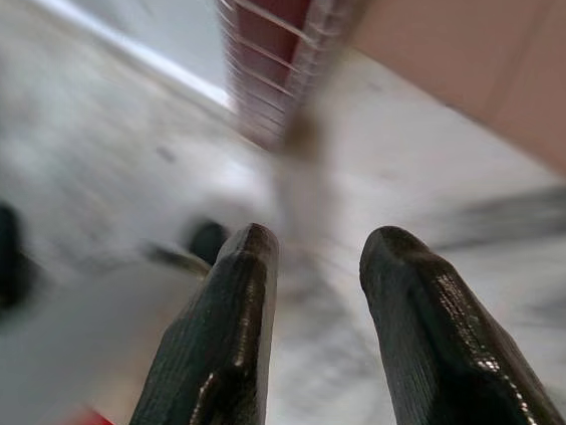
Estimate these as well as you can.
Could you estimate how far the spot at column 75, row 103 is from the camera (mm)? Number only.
632
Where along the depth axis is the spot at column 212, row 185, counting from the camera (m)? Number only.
0.648
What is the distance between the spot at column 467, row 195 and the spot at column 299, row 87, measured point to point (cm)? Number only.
61.7
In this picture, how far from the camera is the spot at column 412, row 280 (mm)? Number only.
72
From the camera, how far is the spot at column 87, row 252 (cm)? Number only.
63.5
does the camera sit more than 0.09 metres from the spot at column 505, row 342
Nope.
